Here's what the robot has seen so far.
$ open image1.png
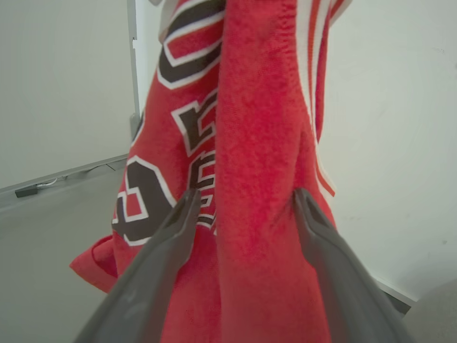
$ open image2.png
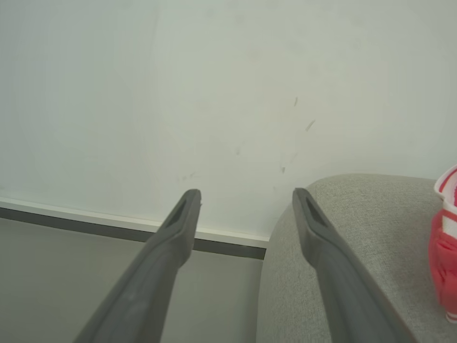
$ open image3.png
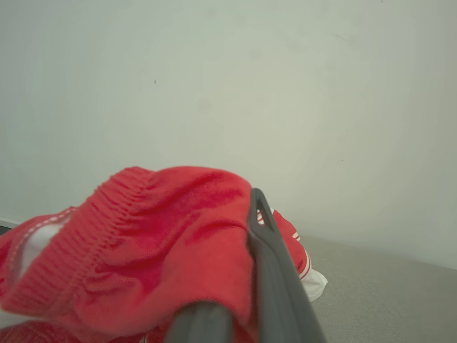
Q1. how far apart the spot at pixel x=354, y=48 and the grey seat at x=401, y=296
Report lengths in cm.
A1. 57.9

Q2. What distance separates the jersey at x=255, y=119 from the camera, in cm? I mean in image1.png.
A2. 10.4

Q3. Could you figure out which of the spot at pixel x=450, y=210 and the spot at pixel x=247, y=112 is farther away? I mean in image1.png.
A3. spot at pixel x=450, y=210

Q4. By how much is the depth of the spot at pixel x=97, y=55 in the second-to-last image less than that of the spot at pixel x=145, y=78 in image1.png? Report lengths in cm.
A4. 47.0

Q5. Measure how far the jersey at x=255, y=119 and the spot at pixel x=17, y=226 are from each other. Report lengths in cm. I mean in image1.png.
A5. 93.1

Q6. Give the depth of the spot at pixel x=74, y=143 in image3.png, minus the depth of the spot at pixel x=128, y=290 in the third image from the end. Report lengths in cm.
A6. 61.1

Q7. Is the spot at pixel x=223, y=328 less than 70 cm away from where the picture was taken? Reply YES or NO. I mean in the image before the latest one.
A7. YES

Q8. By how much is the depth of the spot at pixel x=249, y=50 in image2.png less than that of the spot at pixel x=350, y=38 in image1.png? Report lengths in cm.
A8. 10.4

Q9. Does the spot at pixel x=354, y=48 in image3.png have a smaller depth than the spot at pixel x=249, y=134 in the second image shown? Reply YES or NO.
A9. NO

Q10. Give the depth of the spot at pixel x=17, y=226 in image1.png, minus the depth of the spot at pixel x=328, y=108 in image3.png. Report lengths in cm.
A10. 13.6

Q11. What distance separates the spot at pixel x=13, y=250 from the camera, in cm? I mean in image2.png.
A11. 53.7

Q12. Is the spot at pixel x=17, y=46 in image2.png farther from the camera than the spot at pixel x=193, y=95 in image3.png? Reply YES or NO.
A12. NO

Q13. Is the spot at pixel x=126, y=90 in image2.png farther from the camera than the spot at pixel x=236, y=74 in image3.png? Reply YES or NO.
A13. NO

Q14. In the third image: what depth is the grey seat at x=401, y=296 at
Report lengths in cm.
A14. 41.6

